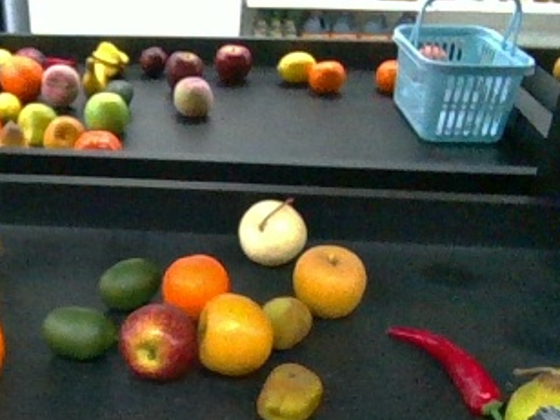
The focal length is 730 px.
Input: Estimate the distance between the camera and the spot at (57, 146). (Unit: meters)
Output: 1.27
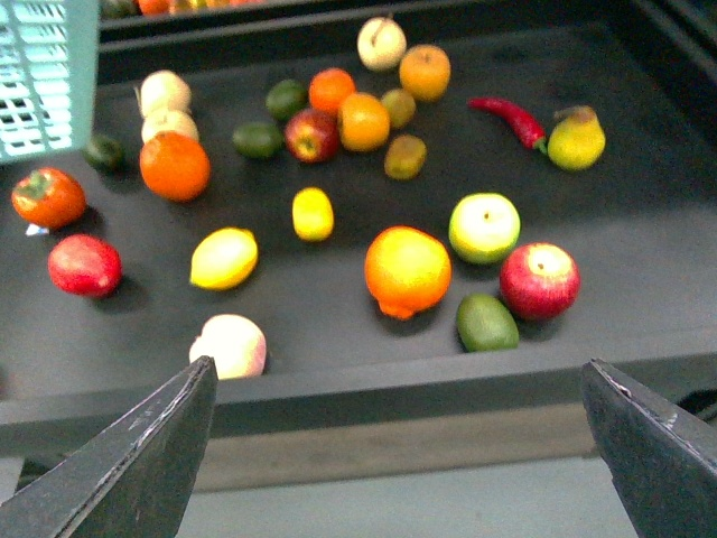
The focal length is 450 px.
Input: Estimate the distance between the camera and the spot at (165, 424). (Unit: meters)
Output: 0.08
